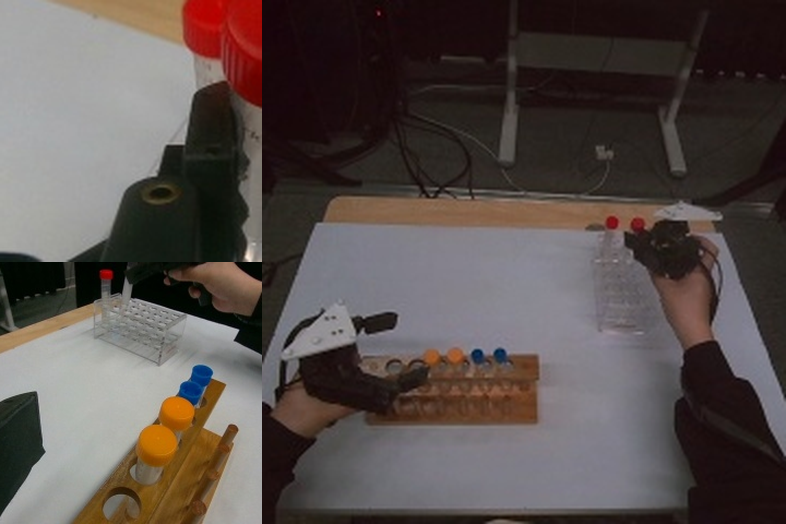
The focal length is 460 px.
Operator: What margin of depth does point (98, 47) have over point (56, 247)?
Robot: Estimated 7.9cm.
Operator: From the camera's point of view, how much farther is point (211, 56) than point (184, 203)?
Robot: Around 5.5cm deeper.
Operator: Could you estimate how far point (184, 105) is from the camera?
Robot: Estimated at 26.5cm.
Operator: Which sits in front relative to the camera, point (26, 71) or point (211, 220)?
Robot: Point (211, 220) is nearer the lens.
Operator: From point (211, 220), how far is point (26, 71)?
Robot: Approximately 24.3cm.
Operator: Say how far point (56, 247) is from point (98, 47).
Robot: approx 13.4cm
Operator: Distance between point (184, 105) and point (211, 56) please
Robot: 14.3cm
